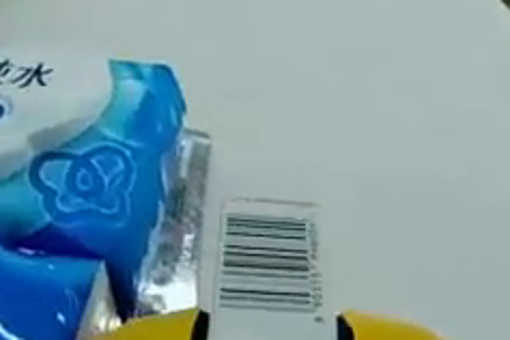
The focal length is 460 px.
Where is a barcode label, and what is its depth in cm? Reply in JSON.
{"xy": [270, 274], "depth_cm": 17.5}
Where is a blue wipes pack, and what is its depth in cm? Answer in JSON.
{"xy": [20, 147], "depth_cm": 12.6}
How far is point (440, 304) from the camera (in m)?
0.17
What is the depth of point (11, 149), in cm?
12.4
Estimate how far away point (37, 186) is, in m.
0.12
